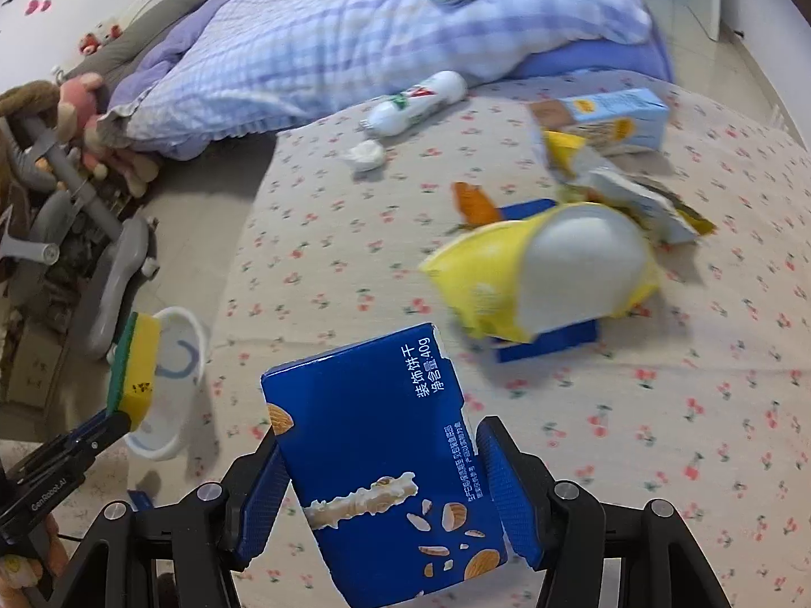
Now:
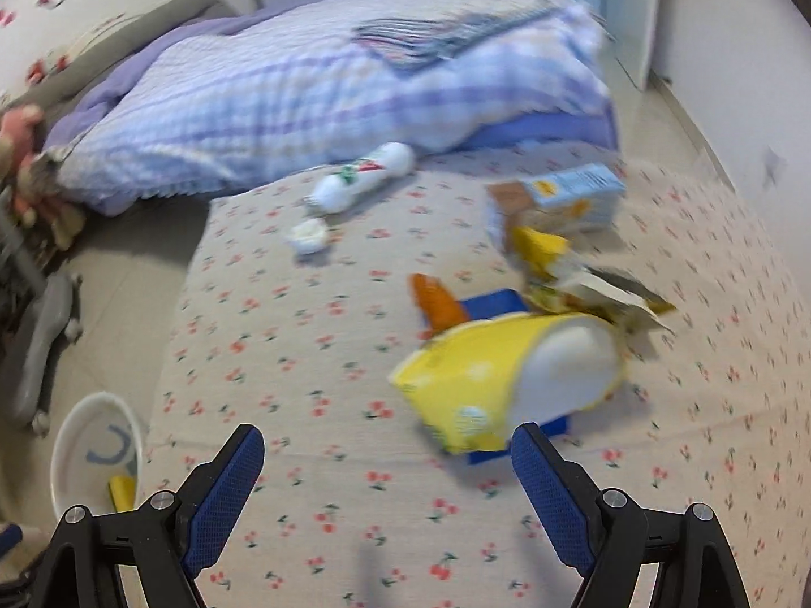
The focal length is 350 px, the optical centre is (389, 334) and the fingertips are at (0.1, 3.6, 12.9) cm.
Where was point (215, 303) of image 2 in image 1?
[279, 219]
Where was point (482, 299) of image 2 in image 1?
[519, 206]
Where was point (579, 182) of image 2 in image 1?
[619, 101]
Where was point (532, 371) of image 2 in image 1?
[541, 253]
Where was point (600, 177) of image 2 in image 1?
[642, 99]
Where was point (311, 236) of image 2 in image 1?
[367, 155]
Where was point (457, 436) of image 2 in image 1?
[473, 316]
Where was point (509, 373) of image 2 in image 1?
[516, 251]
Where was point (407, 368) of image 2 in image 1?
[436, 257]
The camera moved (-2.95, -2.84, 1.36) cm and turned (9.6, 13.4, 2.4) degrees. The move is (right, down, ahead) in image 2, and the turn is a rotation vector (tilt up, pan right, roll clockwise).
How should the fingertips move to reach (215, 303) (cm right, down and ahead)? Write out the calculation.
Same point in image 1: (279, 219)
Lens distortion: too large to triangulate
Depth by eye ≈ 30.3 cm
Right of the camera ≈ -16.6 cm
Down from the camera ≈ -3.0 cm
From the fingertips = (right, down, depth) - fingertips = (-16.6, -3.0, 30.3) - (0.1, 3.6, 12.9) = (-16.7, -6.6, 17.4) cm
Between the fingers? no
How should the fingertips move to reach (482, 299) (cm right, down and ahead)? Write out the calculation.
Same point in image 1: (519, 206)
Lens distortion: too large to triangulate
Depth by eye ≈ 24.2 cm
Right of the camera ≈ 6.6 cm
Down from the camera ≈ -2.5 cm
From the fingertips = (right, down, depth) - fingertips = (6.6, -2.5, 24.2) - (0.1, 3.6, 12.9) = (6.5, -6.1, 11.3) cm
Between the fingers? no
